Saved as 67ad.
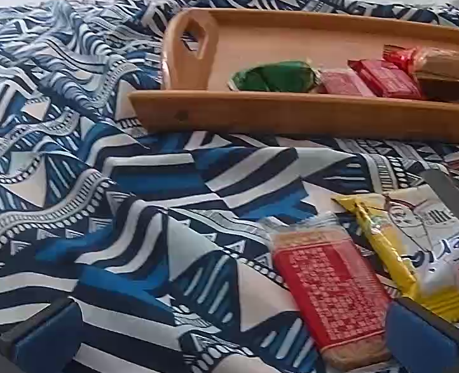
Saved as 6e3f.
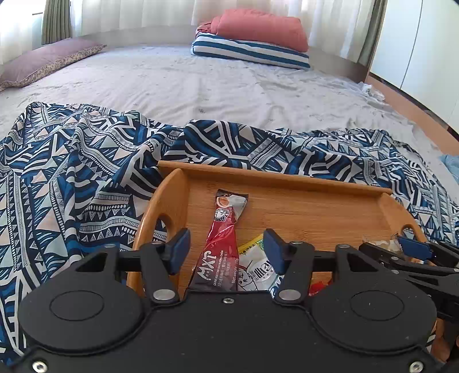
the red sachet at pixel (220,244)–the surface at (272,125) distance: 31 centimetres
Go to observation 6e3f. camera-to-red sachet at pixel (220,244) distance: 17 centimetres
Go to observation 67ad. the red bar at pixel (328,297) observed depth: 16 centimetres
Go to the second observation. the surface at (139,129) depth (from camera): 34 centimetres
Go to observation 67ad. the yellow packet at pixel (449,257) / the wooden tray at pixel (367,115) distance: 13 centimetres
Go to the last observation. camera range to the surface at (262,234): 21 centimetres
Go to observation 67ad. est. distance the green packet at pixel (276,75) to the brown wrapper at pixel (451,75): 12 centimetres
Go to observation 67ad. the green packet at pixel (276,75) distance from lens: 29 centimetres
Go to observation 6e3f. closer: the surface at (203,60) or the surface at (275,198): The surface at (275,198)
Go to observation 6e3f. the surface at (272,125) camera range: 42 centimetres
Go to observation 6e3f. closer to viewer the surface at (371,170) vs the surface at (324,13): The surface at (371,170)
